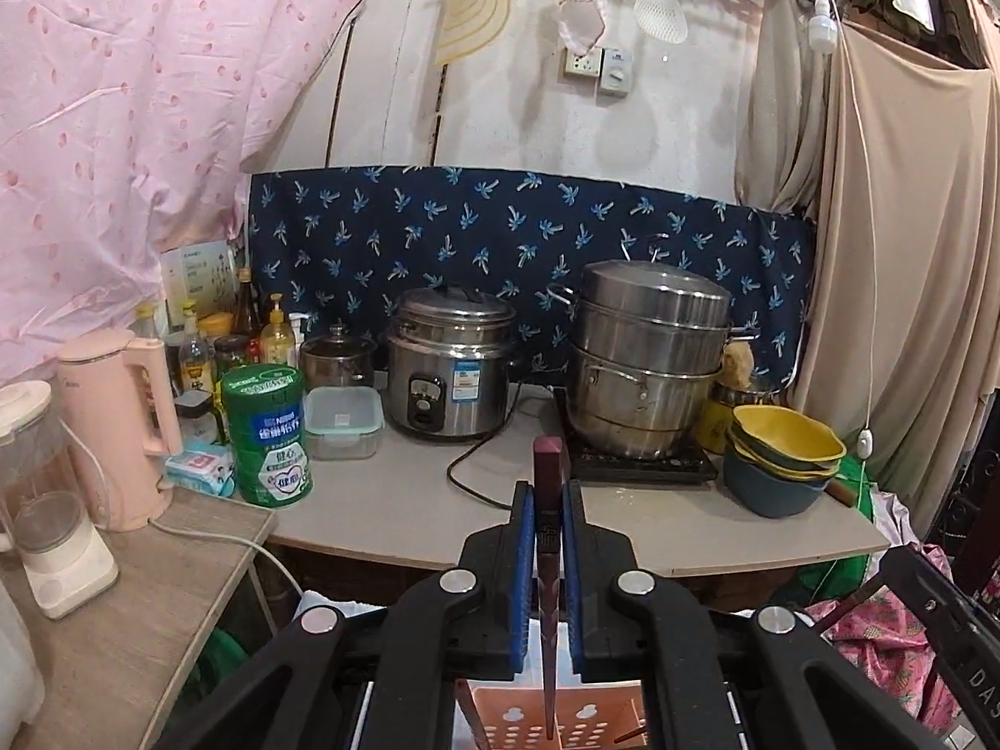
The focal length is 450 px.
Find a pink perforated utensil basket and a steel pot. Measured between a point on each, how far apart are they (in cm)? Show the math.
Pink perforated utensil basket: pixel (592, 716), depth ≈ 29.1 cm
Steel pot: pixel (626, 410), depth ≈ 74.9 cm
Difference in the image plane ≈ 23.8 cm
Depth difference = 74.9 − 29.1 = 45.8 cm
Total distance = √(difference in the image plane² + depth difference²) = √(23.8² + 45.8²) = 51.6 cm
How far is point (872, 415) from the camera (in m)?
1.075
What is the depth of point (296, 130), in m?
0.933
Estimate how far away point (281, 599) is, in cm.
63.8
